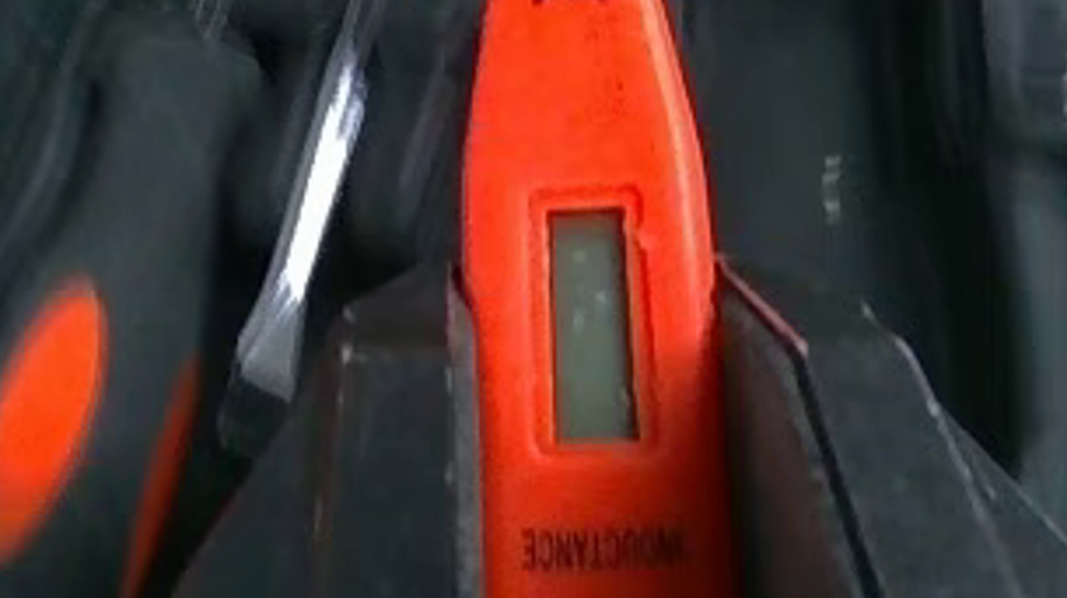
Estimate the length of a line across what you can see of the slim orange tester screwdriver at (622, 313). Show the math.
Real size ≈ 1.5 cm
Edges: (474, 316), (716, 312)
Size in the image = √((716 − 474)² + (316 − 312)²) = 242 px
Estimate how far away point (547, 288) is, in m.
0.089
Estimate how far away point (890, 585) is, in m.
0.062
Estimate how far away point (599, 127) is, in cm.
9.4
